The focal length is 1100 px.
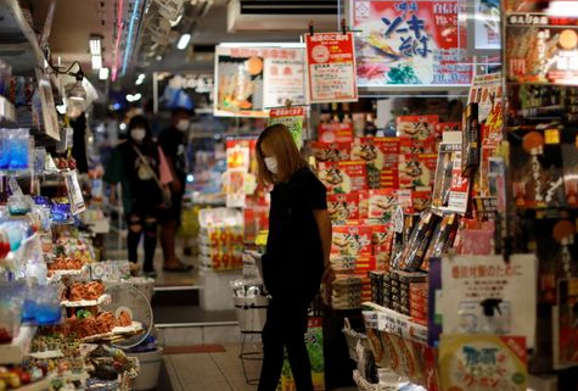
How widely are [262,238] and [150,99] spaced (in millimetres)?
17734

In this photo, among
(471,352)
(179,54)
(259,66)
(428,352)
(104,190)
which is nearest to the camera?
(471,352)

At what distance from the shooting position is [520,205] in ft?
15.9

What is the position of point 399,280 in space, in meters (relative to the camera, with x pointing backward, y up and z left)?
(-6.28, -0.49, -0.63)

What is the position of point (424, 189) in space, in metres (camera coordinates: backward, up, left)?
(-9.14, 0.05, -1.12)

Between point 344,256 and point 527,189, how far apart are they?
12.5 ft

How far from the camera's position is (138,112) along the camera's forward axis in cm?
1463

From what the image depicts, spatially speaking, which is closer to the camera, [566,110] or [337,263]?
[566,110]

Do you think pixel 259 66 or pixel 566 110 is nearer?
pixel 566 110

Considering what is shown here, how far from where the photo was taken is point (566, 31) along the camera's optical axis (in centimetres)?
495

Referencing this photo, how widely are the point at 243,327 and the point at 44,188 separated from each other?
215 cm

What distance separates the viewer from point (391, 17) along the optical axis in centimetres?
885

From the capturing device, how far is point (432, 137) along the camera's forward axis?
924 centimetres

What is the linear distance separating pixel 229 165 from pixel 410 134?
12.1 feet

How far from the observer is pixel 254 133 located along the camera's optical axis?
53.0 feet

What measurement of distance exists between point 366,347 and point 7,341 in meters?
2.99

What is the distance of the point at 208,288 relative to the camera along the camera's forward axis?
41.2 feet

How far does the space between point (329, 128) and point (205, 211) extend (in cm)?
400

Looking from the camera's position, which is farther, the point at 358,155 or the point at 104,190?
the point at 104,190

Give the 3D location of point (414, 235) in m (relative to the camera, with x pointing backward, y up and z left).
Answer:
(-6.59, -0.24, -0.75)

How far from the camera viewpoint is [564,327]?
183 inches

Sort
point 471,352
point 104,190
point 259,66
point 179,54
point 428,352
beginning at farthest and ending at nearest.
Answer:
point 104,190 > point 179,54 > point 259,66 > point 428,352 > point 471,352

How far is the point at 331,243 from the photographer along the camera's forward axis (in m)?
8.02
